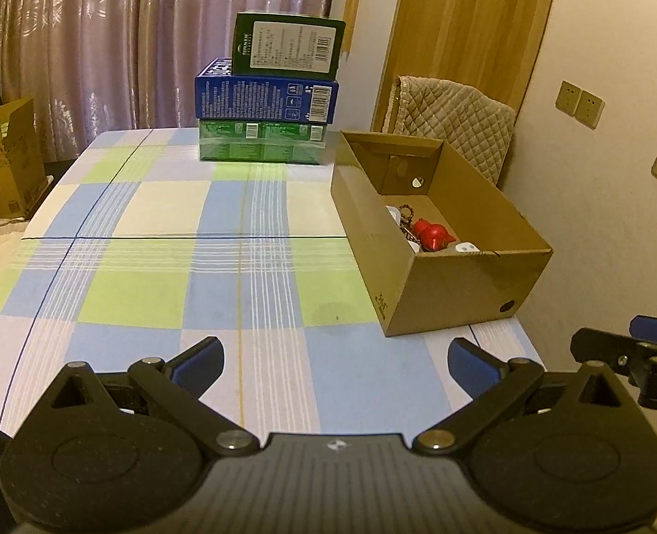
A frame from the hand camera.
> The open cardboard box at (456, 287) vs the spot at (575, 381): is the first one farther from the camera? (Y/N)
Y
> Guess how far the spot at (425, 44) is from the lens. In cm, please.
In camera coordinates, the spot at (425, 44) has a depth of 75.0 centimetres.
> So how much further back is the spot at (355, 70) than the spot at (177, 228), then? In cm, please.
The offset in depth of the spot at (355, 70) relative to the spot at (177, 228) is 49.0 centimetres.
> How far off is the red toy at (430, 234) from whoever took this picture? In cm, please.
The red toy at (430, 234) lies at roughly 52.8 centimetres from the camera.
> Less than 90 centimetres between the lens and the checked table at (206, 250)? (Y/N)
Y
> Depth reading at the spot at (143, 421)? In cm, please.
The range from the camera to the spot at (143, 421) is 6.0 centimetres.
> How far away does the spot at (383, 124) sit from the point where this was shot? In cm, please.
From the lens, the spot at (383, 124) is about 89.8 centimetres away.
